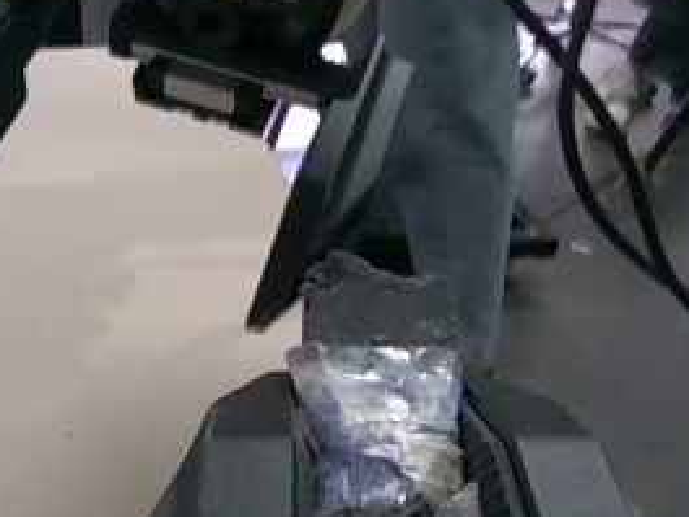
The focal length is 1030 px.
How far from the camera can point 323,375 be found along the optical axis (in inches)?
3.71

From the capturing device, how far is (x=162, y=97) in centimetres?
27.8

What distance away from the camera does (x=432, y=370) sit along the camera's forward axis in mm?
96

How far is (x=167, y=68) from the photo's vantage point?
268 mm

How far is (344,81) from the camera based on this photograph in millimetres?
265

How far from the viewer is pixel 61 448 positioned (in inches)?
13.32
